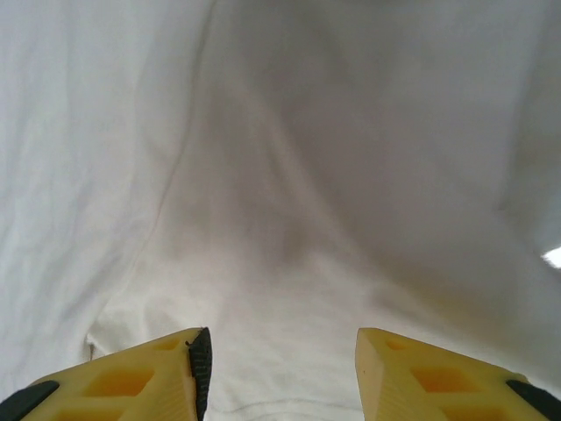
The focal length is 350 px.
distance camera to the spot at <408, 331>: 0.104 m.
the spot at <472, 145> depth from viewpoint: 0.085 m.
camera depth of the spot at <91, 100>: 0.128 m.
